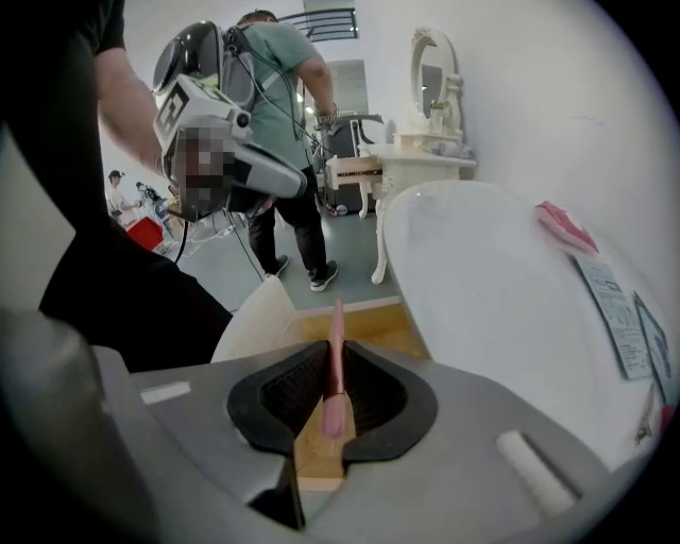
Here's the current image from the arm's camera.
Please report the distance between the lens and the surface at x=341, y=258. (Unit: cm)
130
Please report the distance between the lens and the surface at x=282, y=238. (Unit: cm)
164
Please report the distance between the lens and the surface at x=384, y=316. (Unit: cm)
24
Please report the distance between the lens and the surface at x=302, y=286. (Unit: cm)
113
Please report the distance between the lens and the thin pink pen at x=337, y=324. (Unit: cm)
12
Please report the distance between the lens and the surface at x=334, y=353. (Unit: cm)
10
